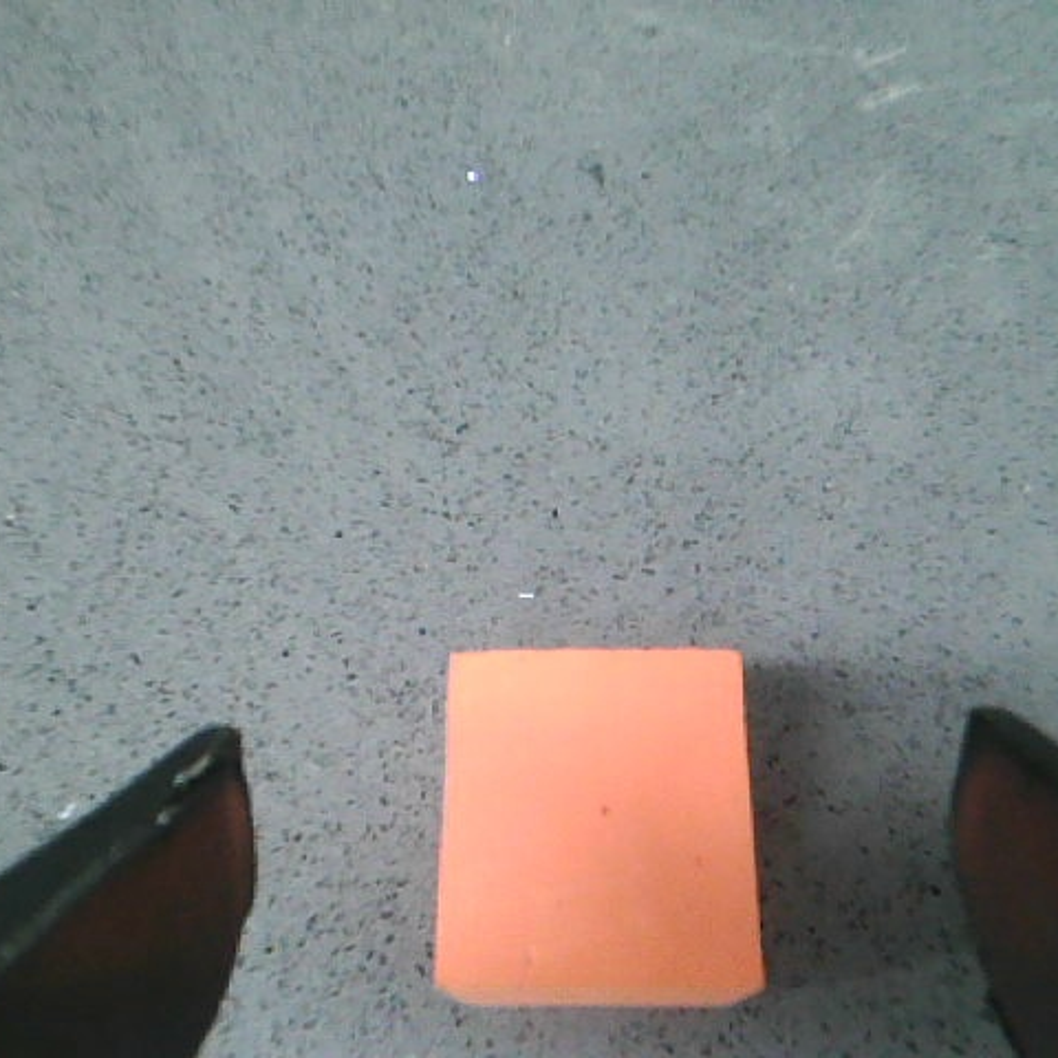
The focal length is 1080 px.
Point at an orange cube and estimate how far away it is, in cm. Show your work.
Location: (598, 871)
Endpoints: (600, 651), (600, 1003)
Span in the image = 1003 - 651 = 352 px
Real span ≈ 6.4 cm
Distance = focal length · real span / span in the image = 1080 · 6.4 / 352 = 19.6 cm
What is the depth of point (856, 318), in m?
0.34
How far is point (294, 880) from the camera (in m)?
0.26
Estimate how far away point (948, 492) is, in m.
0.31
